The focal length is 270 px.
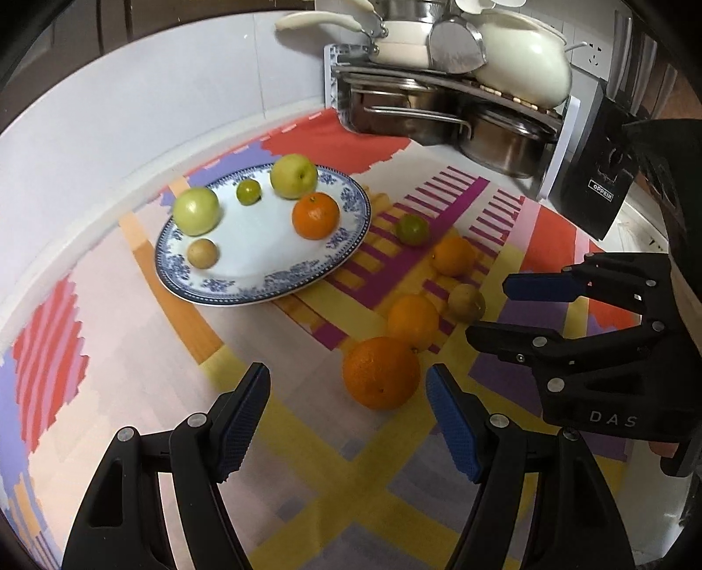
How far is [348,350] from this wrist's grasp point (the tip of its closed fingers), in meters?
0.04

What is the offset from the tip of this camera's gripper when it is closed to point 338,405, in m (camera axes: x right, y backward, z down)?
(-0.005, -0.020, 0.029)

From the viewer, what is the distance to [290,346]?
0.571 ft

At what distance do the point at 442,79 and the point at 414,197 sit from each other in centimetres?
19.4

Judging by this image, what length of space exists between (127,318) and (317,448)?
201 mm

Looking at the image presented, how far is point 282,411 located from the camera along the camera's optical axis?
0.15 metres

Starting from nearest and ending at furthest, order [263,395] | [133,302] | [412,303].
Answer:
1. [263,395]
2. [412,303]
3. [133,302]

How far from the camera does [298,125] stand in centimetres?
38.6

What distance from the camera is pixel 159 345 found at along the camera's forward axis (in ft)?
0.56

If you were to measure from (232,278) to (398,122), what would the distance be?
1.101ft

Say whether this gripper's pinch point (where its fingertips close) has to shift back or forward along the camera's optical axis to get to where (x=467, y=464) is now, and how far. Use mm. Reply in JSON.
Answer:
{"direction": "back", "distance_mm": 66}

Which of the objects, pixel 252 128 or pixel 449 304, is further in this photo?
pixel 252 128

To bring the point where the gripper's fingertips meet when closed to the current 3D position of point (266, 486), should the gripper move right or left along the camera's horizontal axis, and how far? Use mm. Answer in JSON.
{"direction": "left", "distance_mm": 46}

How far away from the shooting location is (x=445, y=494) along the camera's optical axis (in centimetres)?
11.4

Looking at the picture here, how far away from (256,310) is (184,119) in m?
0.31

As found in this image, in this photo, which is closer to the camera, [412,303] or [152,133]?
[412,303]

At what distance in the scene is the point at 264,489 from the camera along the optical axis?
118 mm

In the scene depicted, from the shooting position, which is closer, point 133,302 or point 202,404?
point 202,404

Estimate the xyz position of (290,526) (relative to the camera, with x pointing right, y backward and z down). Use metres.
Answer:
(-0.031, -0.105, 0.125)

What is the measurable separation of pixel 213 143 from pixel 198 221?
0.19 m

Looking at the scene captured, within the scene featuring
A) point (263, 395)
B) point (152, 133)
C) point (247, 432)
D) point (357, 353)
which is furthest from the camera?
point (152, 133)

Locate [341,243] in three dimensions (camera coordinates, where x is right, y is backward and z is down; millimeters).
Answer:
(-5, -217, -44)

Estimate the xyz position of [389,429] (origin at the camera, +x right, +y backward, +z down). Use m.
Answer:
(0.024, -0.141, 0.076)

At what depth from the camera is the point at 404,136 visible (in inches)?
14.30

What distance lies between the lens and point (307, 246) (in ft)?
0.73

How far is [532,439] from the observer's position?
61 mm

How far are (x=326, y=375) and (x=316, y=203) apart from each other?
0.448 feet
